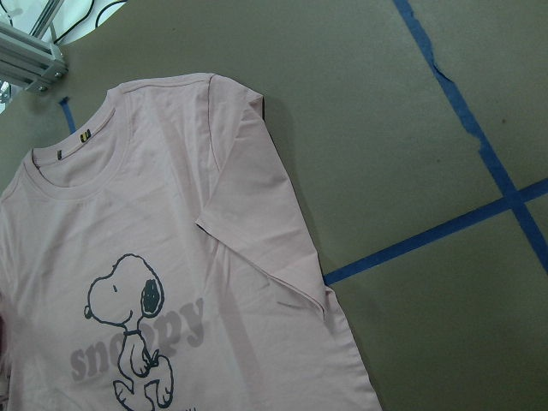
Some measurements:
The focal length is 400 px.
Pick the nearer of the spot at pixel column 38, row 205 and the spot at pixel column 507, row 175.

the spot at pixel column 507, row 175

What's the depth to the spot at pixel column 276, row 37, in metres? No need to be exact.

0.40 m

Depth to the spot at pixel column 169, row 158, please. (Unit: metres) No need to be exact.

0.44 m

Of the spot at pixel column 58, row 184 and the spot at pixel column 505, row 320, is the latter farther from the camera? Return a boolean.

false

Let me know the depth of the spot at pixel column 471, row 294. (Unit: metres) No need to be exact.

0.31 m

